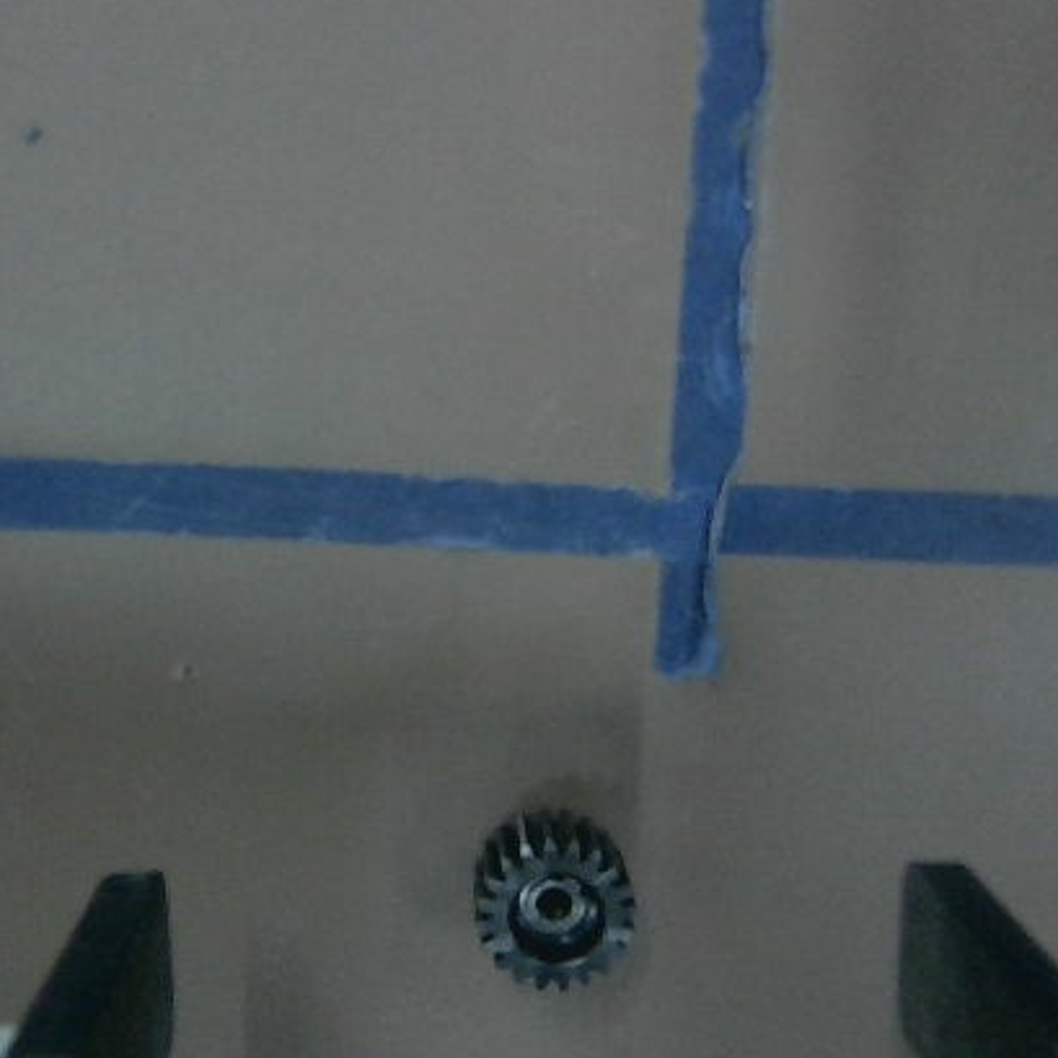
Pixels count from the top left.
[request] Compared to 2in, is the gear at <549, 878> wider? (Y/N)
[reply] N
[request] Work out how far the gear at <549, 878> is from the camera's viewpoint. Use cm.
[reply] 16.6
